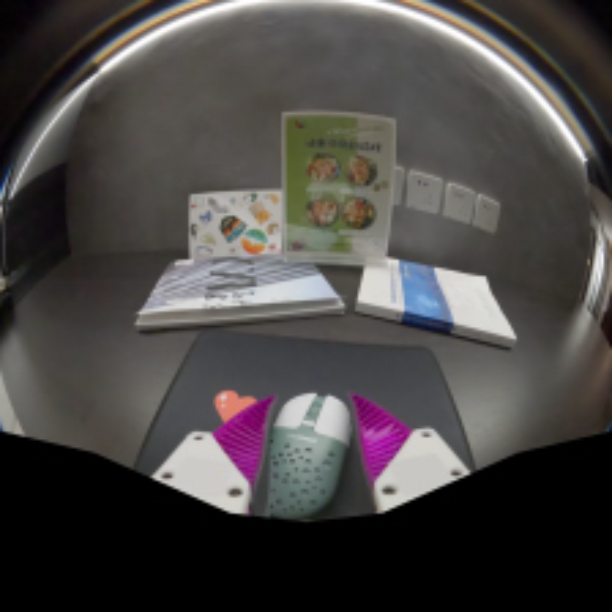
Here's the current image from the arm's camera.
> The point at [113, 219] is less than 100 centimetres from camera, true? True or false?
True.
> Say the depth of the point at [433, 375]. Report lengths in centimetres. A rough figure will do. Spell it out.
Twenty-four centimetres.
> Which one's further back, the point at [195, 389] or the point at [290, 310]?
The point at [290, 310].
> distance camera the point at [367, 168]
Report lengths in centimetres. A rough figure will do. Spell it out.
Thirty-eight centimetres.
> Can you estimate how far the point at [113, 219] is from the point at [159, 427]? Report lengths in centimetres. A rough figure will do. Spell it out.
Sixty-six centimetres.
> Estimate the camera's range to the point at [389, 381]. Report lengths in centimetres. A rough figure will do. Spell it out.
Twenty-three centimetres.
